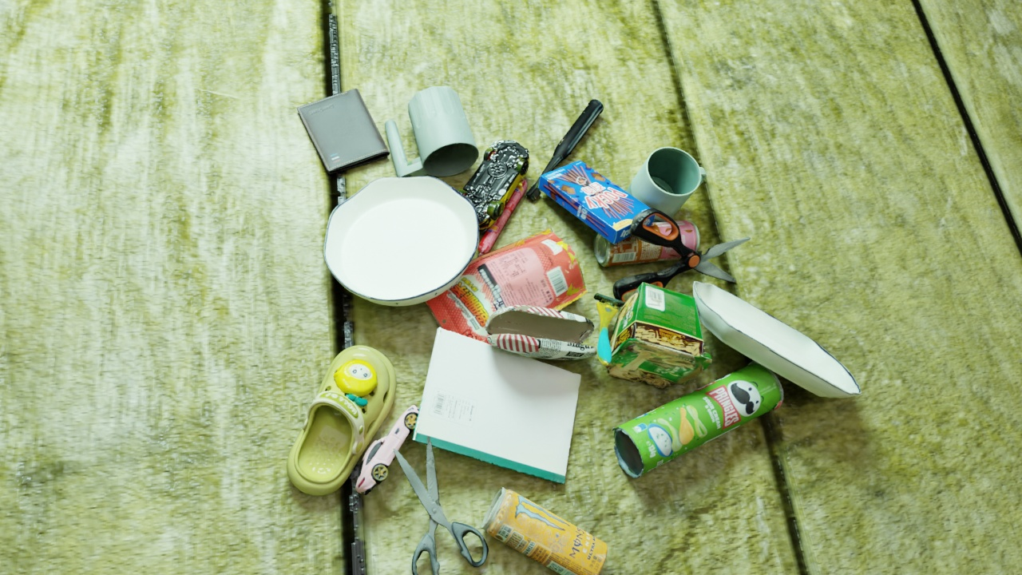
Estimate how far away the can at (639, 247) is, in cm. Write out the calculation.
Edge pixels: (594, 254), (699, 235)
True size across the view ≈ 15.6 cm
Size in the image = √((699 − 594)² + (254 − 235)²) = 107 px
Focal length ≈ 730 px
Depth = focal length × true size ÷ size in the image = 730 × 15.6 ÷ 107 = 106.4 cm
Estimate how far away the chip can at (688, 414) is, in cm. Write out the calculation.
Edge pixels: (616, 457), (777, 377)
True size across the view ≈ 23.8 cm
Size in the image = √((777 − 616)² + (457 − 377)²) = 180 px
Depth = focal length × true size ÷ size in the image = 730 × 23.8 ÷ 180 = 96.5 cm
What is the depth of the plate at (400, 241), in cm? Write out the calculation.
Edge pixels: (324, 241), (479, 241)
True size across the view ≈ 20.6 cm
Size in the image = 479 − 324 = 155 px
Depth = focal length × true size ÷ size in the image = 730 × 20.6 ÷ 155 = 97.0 cm
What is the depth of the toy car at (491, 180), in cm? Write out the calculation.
Edge pixels: (528, 151), (479, 226)
True size across the view ≈ 13.0 cm
Size in the image = √((528 − 479)² + (226 − 151)²) = 90 px
Depth = focal length × true size ÷ size in the image = 730 × 13.0 ÷ 90 = 105.4 cm
